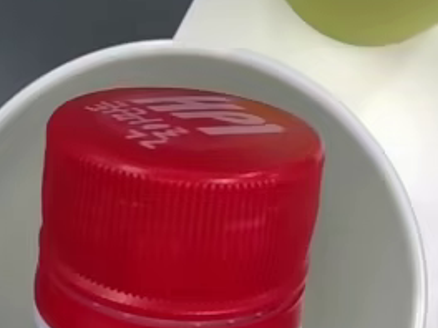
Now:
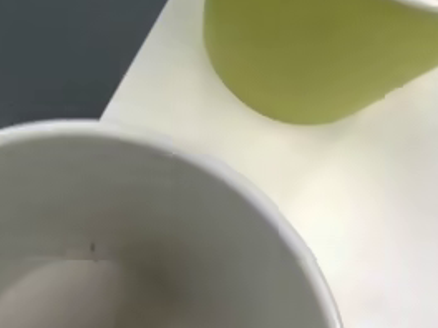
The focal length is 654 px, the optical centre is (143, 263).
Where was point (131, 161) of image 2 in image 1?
[214, 79]
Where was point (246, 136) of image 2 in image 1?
[314, 59]
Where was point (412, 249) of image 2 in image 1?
out of view
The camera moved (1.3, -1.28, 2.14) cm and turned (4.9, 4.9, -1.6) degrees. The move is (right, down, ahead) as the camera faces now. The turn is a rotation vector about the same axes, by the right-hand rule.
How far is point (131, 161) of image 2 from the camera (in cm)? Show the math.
Match in image 1: (214, 79)
Lens distortion: small
Corrected for the turn = (214, 79) rotated by (-4.9, -4.9, 1.6) degrees = (161, 140)
Shift in x = 161 - 131 = 30 px
Pixels from centre = 161 - 143 = 18 px
Depth = (focal length * move right - pixels from centre * move ahead) / shift = (654 * 1.3 - 18 * 2.14) / 30 = (850.2 - 38.52) / 30 = 811.68 / 30 = 27.1 cm
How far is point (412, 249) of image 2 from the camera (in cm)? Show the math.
Match in image 1: out of view, so can't triangulate
Estimated depth: about 49.7 cm
